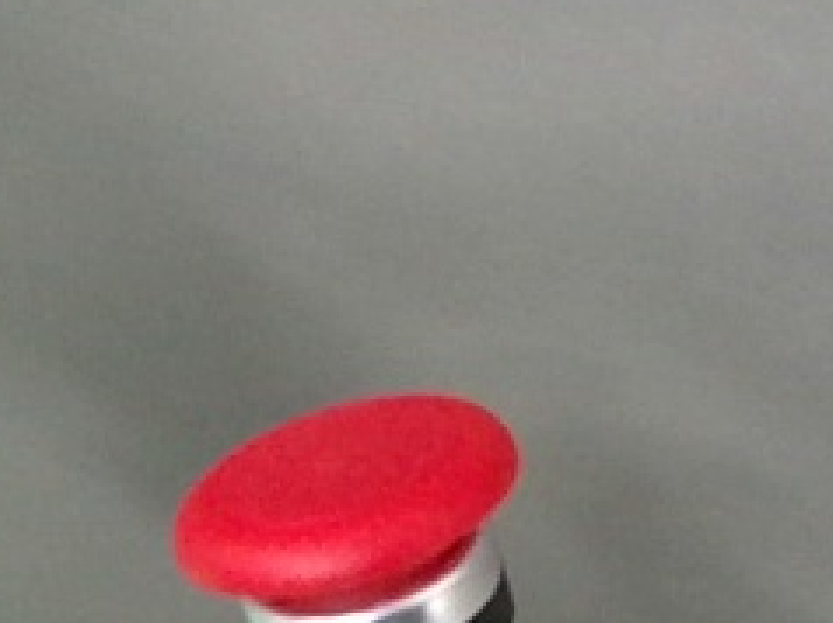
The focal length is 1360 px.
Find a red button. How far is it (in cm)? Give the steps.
Pixel: (337, 516)
Edge pixels: (183, 563), (515, 452)
Size in the image = √((515 - 183)² + (563 - 452)²) = 350 px
True size ≈ 3.6 cm
Distance = focal length · true size / size in the image = 1360 · 3.6 / 350 = 14.0 cm
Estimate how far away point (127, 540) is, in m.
0.273
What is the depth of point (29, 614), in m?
0.285
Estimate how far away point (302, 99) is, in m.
0.230
